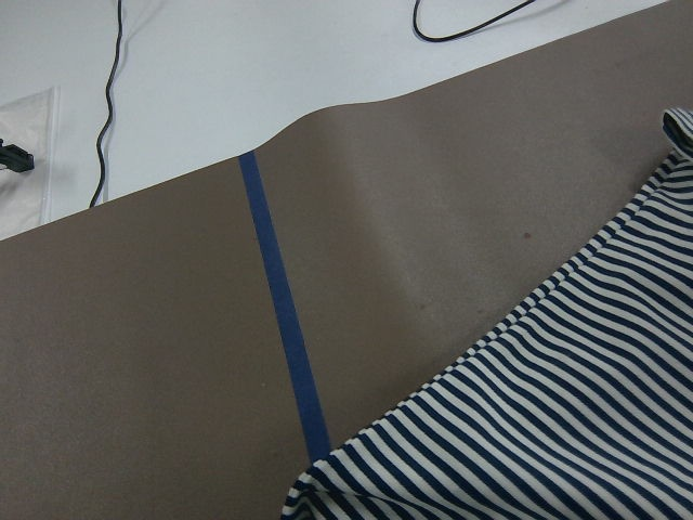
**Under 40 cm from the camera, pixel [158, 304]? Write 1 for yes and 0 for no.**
1

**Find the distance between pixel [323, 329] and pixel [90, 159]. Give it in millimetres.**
369 mm

